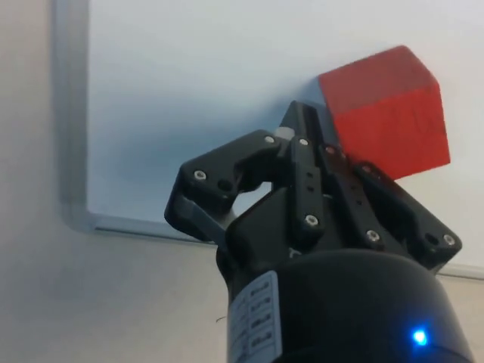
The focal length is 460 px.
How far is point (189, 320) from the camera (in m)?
0.397
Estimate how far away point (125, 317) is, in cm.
39.2
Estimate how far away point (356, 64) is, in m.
0.258
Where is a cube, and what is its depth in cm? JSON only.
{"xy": [386, 106], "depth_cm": 20.8}
